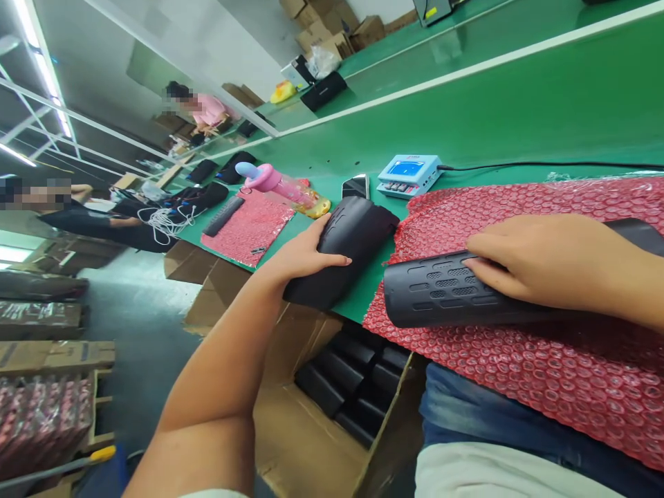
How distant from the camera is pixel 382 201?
1.440 ft

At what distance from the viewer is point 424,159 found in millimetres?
346

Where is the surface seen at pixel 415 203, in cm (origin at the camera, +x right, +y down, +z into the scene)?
(13.9, -10.3, 34.5)

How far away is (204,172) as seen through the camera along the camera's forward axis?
1939 millimetres

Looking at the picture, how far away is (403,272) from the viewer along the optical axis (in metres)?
0.216

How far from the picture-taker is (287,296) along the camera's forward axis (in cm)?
34.3

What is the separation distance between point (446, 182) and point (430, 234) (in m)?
0.143

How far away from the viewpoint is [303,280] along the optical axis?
337 mm

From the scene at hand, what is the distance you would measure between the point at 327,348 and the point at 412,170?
902 mm

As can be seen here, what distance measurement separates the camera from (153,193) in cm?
226.2

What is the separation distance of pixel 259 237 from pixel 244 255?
0.268 ft

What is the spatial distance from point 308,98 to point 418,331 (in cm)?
136.1

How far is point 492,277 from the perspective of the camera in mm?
132

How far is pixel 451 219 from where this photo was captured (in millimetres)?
304

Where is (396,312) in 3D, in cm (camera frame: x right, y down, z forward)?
(6.2, 8.3, 20.8)

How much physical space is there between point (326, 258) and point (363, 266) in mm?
79

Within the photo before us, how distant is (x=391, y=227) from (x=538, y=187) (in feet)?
0.720

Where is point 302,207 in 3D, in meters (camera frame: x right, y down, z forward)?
(-0.061, -0.126, 0.540)
